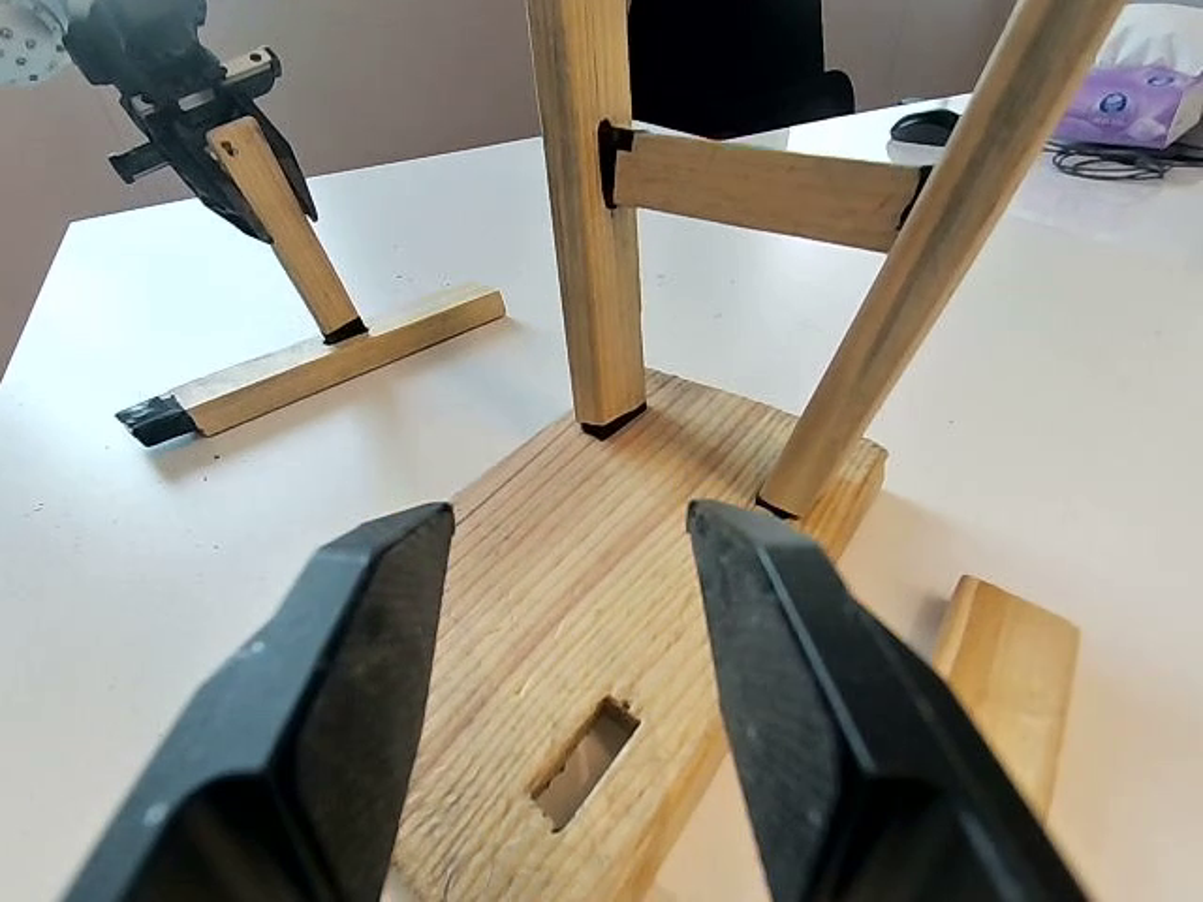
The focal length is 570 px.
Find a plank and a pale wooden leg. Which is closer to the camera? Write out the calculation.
Plank: at (570, 602), depth ~ 18.9 cm
Pale wooden leg: at (1049, 42), depth ~ 12.2 cm
Depths: 12.2 < 18.9
Closer: pale wooden leg
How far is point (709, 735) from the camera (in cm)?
15.6
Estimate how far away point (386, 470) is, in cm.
28.2
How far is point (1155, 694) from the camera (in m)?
0.178
